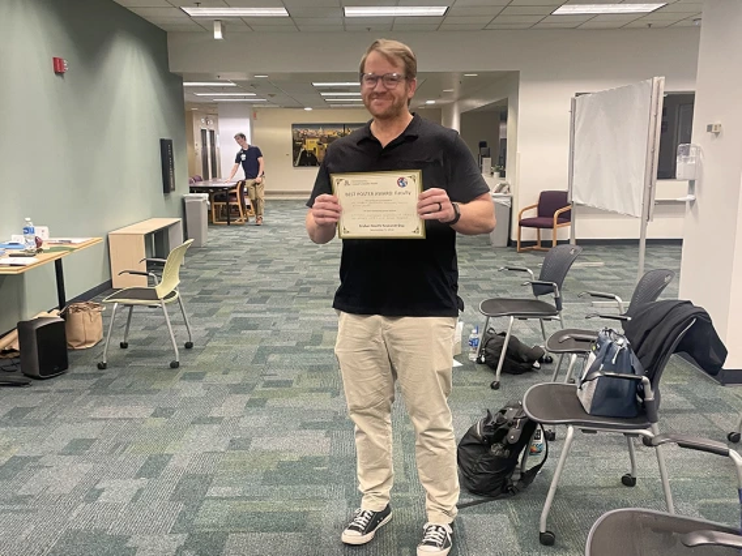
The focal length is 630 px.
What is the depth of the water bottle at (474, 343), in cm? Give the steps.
Edge pixels: (474, 326), (474, 361)
Physical span ≈ 23.0 cm
Span in pixels = 361 - 326 = 35 px
Distance = focal length · physical span / span in pixels = 630 · 23.0 / 35 = 414.0 cm
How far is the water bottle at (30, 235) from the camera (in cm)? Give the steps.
Edge pixels: (27, 217), (30, 249)
Physical span ≈ 21.3 cm
Span in pixels = √((30 - 27)² + (249 - 217)²) = 32 px
Distance = focal length · physical span / span in pixels = 630 · 21.3 / 32 = 419.3 cm
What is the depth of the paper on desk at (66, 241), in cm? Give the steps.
Edge pixels: (45, 240), (89, 240)
Physical span ≈ 30.9 cm
Span in pixels = 89 - 45 = 44 px
Distance = focal length · physical span / span in pixels = 630 · 30.9 / 44 = 442.4 cm
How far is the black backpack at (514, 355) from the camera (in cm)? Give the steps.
Edge pixels: (484, 342), (543, 361)
Physical span ≈ 36.6 cm
Span in pixels = √((543 - 484)² + (361 - 342)²) = 62 px
Distance = focal length · physical span / span in pixels = 630 · 36.6 / 62 = 371.9 cm
